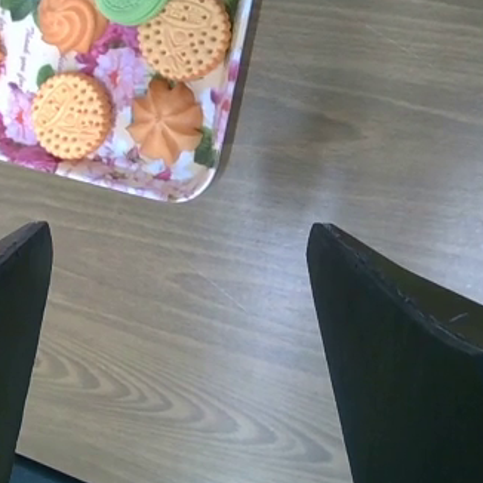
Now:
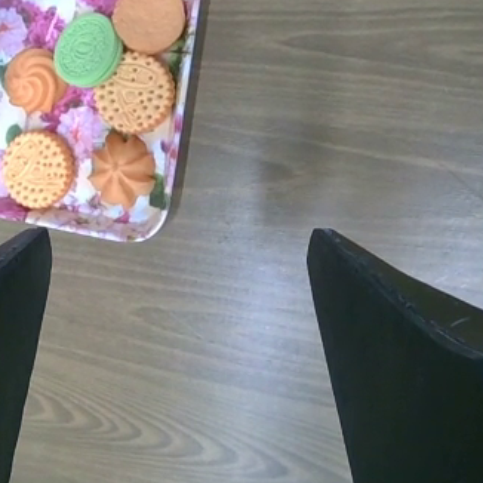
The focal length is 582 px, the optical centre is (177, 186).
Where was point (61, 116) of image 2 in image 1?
[99, 57]
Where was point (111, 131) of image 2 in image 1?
[156, 76]
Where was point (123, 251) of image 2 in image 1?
[163, 211]
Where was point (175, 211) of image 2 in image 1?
[223, 169]
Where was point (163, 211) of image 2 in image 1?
[210, 169]
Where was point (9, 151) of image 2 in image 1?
[40, 95]
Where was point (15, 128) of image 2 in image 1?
[47, 68]
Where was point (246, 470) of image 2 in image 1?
[283, 452]
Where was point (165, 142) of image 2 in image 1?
[215, 92]
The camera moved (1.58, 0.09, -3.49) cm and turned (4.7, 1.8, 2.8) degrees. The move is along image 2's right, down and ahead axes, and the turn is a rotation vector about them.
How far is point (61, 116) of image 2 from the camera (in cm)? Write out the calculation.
In image 1: (99, 57)
Lens distortion: small
Without the rotation = (99, 57) rotated by (-4.7, -1.8, -2.8) degrees = (77, 110)
Parallax in x = 77 - 61 = 16 px
Pixels from centre = 77 - 177 = -100 px
Depth = (focal length * move right - pixels from centre * move ahead) / parallax = (582 * 1.58 - (-100) * (-3.49)) / 16 = (919.56 - 349) / 16 = 570.56 / 16 = 35.7 cm
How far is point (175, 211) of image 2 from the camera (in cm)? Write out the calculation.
In image 1: (223, 169)
Lens distortion: small
Without the rotation = (223, 169) rotated by (-4.7, -1.8, -2.8) degrees = (205, 215)
Parallax in x = 205 - 175 = 30 px
Pixels from centre = 205 - 177 = 28 px
Depth = (focal length * move right - pixels from centre * move ahead) / parallax = (582 * 1.58 - 28 * (-3.49)) / 30 = (919.56 - (-97.72)) / 30 = 1017.28 / 30 = 33.9 cm
